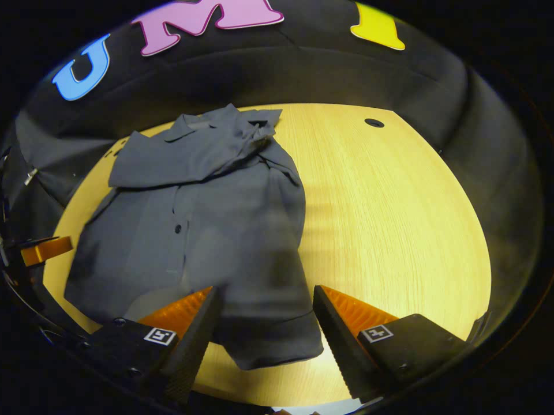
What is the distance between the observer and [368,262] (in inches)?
8.02

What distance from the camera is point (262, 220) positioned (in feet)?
0.761

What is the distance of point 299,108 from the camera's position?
1.574ft

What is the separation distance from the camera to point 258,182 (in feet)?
0.955

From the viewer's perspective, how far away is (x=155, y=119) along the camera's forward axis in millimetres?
485

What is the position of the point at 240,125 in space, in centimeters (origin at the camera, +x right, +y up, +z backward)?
(-8.4, 22.6, -39.9)

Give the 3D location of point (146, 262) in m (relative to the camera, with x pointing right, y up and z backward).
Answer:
(-0.188, -0.091, -0.208)

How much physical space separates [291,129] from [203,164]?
0.731 feet

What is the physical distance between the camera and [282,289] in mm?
177

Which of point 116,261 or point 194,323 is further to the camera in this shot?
point 116,261

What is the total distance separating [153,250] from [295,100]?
22.93 inches

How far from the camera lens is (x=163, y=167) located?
33.8cm

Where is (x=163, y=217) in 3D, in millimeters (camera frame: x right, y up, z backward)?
(-182, -18, -257)

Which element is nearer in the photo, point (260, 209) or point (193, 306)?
point (193, 306)

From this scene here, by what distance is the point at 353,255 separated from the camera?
212mm

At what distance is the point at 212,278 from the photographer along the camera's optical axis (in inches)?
7.61

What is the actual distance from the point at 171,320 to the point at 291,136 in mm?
406

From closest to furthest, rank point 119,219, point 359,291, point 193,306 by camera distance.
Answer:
point 193,306 < point 359,291 < point 119,219

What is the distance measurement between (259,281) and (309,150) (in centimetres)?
28.5

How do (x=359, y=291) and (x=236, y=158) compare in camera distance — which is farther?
(x=236, y=158)

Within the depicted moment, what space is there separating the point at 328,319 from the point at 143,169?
450 millimetres

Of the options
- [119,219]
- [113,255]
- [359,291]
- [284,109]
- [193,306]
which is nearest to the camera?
[193,306]

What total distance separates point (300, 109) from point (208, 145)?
29.8 cm
